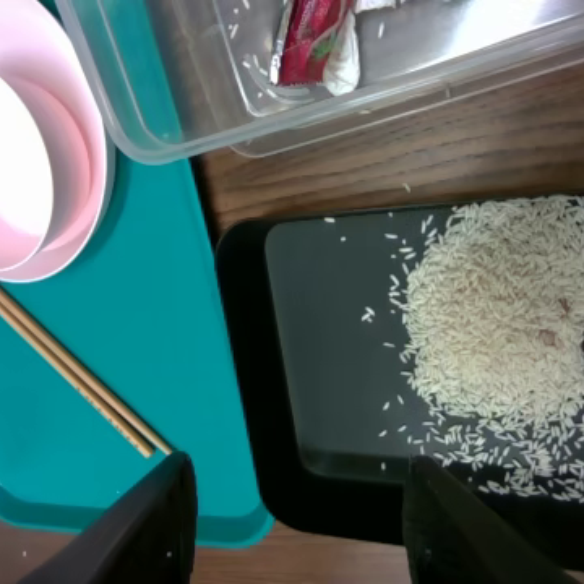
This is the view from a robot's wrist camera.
my fingertips and the teal tray seen at x=130, y=307, less than 500 millimetres apart? Write 1 for yes and 0 for no. Answer: 1
In 3D, how far are the fingertips from the black tray seen at x=304, y=278 (mm)? Leave out the unit. Answer: 209
